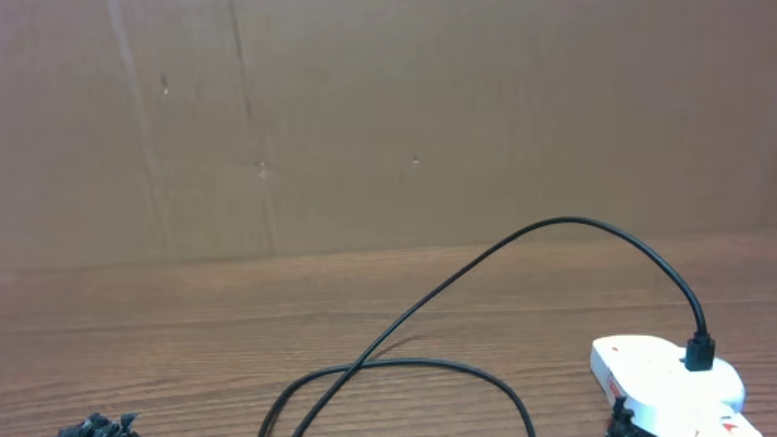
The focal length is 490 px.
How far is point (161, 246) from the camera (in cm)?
65.8
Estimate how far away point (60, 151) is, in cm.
61.3
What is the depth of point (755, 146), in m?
0.556
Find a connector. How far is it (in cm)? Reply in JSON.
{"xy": [701, 345], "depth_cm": 28.2}
